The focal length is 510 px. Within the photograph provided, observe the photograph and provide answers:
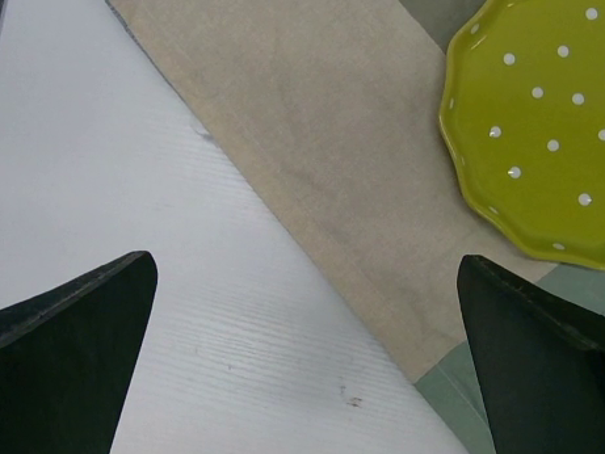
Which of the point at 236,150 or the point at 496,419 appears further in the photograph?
the point at 236,150

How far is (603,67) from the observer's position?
12.33 inches

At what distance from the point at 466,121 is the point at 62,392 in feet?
0.930

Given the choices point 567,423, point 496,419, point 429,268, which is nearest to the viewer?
point 567,423

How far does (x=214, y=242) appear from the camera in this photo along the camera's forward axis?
0.341 m

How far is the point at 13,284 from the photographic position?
354 mm

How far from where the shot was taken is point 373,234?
1.081 ft

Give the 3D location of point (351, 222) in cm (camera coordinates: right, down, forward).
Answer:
(3.2, -0.3, 33.0)

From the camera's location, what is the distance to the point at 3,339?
86mm

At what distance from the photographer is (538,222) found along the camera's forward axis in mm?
319

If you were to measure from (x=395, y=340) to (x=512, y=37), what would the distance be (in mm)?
208

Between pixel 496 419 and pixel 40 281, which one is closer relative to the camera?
pixel 496 419

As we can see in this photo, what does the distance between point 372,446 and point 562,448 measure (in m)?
0.274

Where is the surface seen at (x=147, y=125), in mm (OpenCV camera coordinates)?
(-102, -68, 342)

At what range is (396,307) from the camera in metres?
0.330

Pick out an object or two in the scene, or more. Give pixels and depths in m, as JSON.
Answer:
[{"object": "plate", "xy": [600, 125], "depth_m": 0.314}]

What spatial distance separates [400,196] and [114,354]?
235mm

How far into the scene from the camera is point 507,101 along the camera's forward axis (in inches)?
12.53
